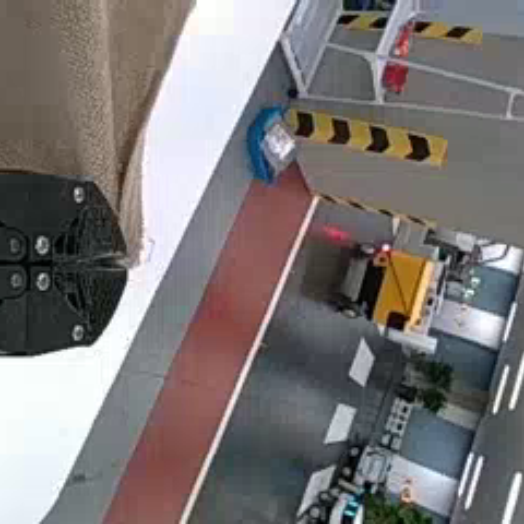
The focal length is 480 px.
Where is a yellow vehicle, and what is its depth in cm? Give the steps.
Pixel: (387, 278)
Endpoints: (375, 318), (397, 252)
Apparent size = √((397 − 375)² + (318 − 252)²) = 70 px
Actual size ≈ 67.4 cm
Depth = focal length × actual size ÷ apparent size = 480 × 67.4 ÷ 70 = 462.2 cm
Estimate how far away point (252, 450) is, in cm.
360.3
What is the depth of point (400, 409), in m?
14.29
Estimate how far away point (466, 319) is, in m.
14.03
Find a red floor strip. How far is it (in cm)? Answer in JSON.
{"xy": [156, 485], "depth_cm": 236.5}
